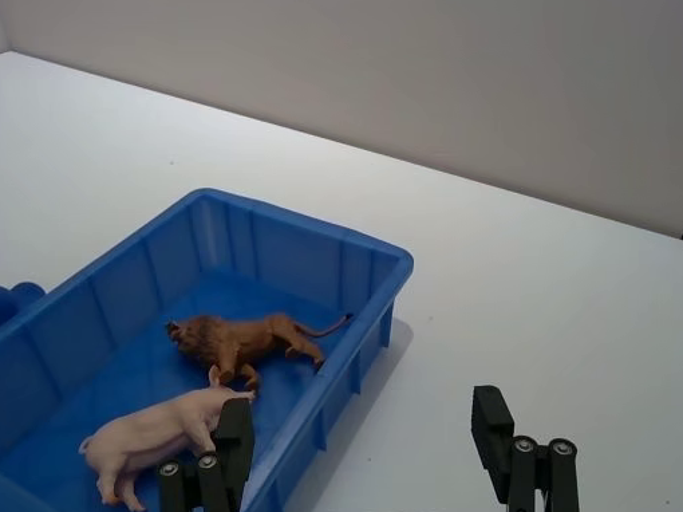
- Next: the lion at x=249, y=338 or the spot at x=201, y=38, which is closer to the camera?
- The lion at x=249, y=338 is closer.
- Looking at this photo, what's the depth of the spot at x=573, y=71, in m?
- The depth is 0.467 meters.
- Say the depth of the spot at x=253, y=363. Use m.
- 0.354 meters.
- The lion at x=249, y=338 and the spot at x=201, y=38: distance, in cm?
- 45.9 centimeters or so.
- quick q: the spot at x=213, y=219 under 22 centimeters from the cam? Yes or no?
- no
